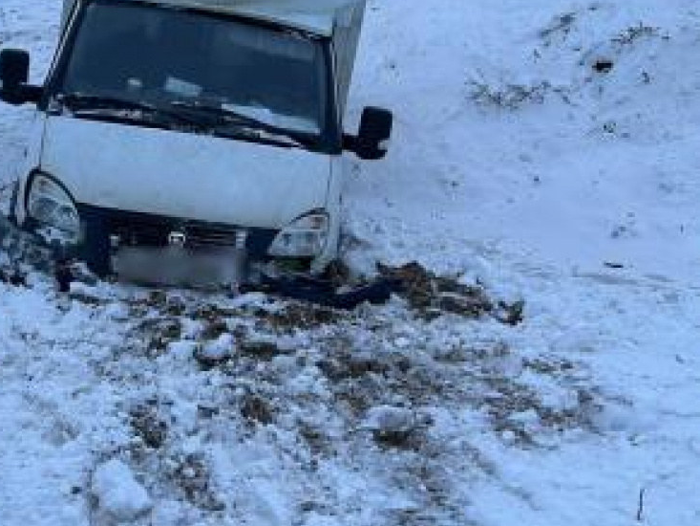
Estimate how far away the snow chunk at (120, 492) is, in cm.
490.6
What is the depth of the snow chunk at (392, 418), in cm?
594.9
